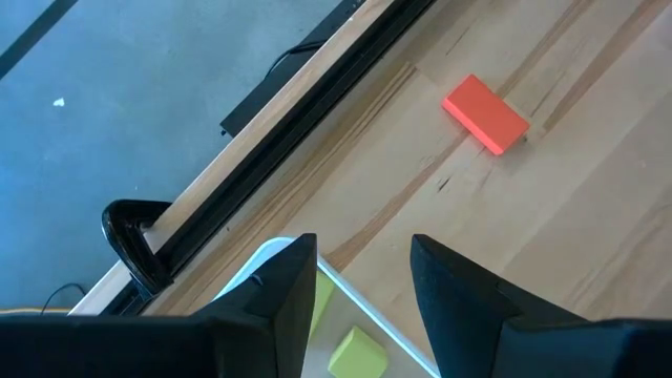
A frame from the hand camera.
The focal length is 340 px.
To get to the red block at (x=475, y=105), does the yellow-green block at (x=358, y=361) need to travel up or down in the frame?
Up.
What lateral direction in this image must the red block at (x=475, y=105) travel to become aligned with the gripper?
Left.
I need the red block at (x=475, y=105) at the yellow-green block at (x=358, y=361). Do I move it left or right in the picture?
Left.
